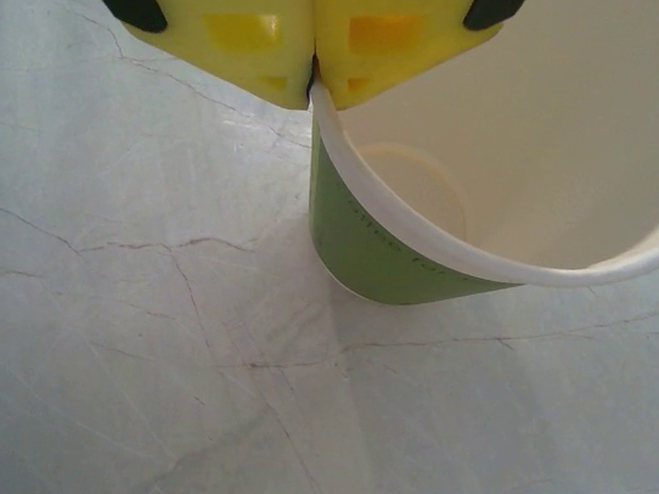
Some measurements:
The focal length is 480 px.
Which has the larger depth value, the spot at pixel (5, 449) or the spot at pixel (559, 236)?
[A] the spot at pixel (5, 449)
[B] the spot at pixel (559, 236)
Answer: A
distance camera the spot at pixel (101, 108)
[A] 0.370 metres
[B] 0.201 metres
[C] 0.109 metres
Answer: B
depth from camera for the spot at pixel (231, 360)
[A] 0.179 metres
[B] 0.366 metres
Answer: A
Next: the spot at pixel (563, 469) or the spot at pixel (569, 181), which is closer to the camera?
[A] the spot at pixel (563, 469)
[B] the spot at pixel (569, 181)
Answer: B
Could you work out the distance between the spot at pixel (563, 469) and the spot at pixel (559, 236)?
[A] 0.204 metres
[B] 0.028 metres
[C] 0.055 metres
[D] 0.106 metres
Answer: D
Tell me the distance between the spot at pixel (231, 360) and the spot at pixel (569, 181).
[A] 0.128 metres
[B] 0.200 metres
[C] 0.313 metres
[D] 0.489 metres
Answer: A
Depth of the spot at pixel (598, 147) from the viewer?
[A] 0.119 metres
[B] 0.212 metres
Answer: A
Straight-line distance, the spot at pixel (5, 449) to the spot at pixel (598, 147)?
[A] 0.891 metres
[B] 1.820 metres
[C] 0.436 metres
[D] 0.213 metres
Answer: D
